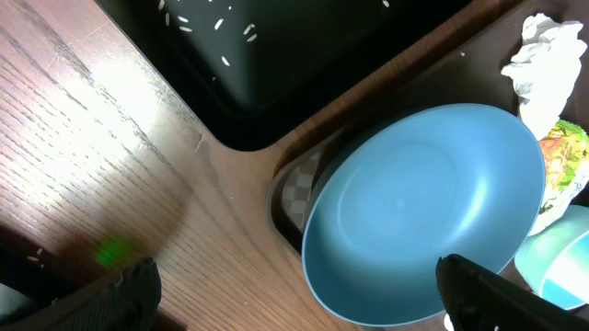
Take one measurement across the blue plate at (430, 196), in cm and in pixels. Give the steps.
Real span ~ 19.7 cm
Opposite edges: (311, 289), (533, 137)
Span in pixels = sqrt((533 - 311)**2 + (289 - 137)**2) = 269 px
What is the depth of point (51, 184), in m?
0.203
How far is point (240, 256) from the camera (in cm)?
26.2
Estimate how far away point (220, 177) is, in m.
0.227
